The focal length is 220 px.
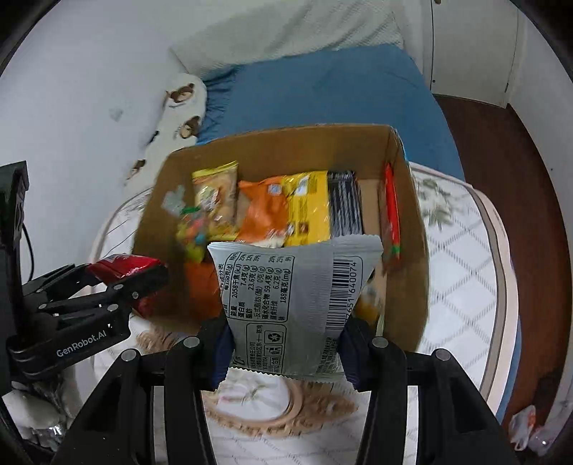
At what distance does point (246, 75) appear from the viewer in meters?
1.02

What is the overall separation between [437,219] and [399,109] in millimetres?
647

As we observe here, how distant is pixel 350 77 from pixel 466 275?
0.97m

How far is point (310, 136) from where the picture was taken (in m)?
0.24

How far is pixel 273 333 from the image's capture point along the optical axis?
94mm

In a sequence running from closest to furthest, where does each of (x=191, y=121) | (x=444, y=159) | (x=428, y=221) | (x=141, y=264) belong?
(x=141, y=264) < (x=428, y=221) < (x=444, y=159) < (x=191, y=121)

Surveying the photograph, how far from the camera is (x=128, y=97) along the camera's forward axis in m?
0.80

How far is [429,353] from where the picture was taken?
19.9 centimetres

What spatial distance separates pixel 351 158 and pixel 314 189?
0.07 metres

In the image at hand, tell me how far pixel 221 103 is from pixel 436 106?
104.7 cm

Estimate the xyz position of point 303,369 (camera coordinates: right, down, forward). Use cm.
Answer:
(1.0, 6.6, 10.1)

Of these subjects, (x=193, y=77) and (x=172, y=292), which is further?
(x=193, y=77)

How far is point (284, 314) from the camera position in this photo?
9.2 cm

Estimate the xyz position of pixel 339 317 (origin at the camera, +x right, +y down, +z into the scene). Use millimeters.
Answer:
(24, 34, 91)

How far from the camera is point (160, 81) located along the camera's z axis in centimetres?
97.2

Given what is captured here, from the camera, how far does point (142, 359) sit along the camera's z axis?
6.4 centimetres

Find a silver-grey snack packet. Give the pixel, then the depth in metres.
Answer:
(294, 304), 0.092 metres

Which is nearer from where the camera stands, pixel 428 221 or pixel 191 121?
pixel 428 221
